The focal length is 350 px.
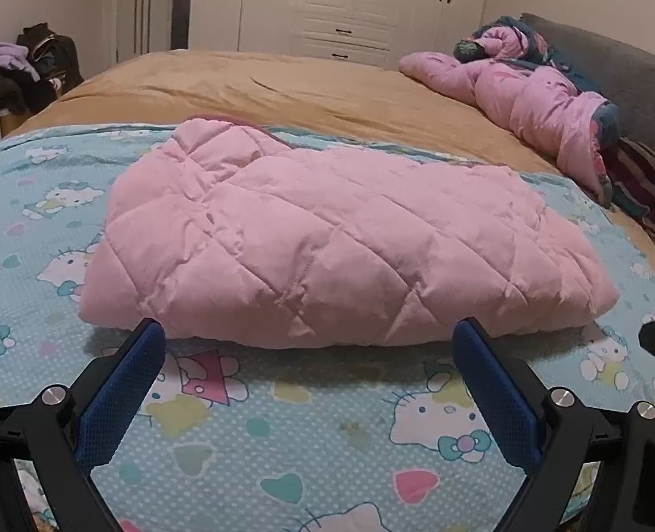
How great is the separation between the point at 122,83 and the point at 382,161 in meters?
0.91

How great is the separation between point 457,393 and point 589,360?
198 millimetres

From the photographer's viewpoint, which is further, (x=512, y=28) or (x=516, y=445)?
(x=512, y=28)

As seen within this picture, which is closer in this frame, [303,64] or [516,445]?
[516,445]

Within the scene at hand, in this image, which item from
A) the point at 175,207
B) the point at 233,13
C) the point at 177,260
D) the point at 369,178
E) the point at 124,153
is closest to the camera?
the point at 177,260

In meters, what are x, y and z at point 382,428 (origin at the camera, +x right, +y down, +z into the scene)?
(0.045, 0.130, 0.257)

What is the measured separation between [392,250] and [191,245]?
0.15 meters

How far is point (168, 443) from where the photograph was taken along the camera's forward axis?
0.21 metres

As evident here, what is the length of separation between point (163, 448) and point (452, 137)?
93.4cm

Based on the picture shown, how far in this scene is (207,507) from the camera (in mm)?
186

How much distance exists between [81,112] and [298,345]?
2.574ft

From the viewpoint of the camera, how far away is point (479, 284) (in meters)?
0.28

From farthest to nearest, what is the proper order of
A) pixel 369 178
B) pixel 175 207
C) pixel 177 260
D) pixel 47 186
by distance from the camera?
pixel 47 186
pixel 369 178
pixel 175 207
pixel 177 260

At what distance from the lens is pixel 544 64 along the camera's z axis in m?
1.22

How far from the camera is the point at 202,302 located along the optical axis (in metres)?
0.24

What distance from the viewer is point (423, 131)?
85.7 centimetres

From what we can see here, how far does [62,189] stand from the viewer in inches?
15.91

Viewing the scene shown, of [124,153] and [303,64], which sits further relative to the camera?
[303,64]

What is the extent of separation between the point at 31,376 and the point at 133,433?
10.3 centimetres

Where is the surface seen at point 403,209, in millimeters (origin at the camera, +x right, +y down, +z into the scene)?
(69, -51, 311)

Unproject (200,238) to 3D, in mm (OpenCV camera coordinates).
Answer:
(-98, -20, 259)

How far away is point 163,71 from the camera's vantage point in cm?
102.0

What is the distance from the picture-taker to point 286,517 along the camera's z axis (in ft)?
0.63
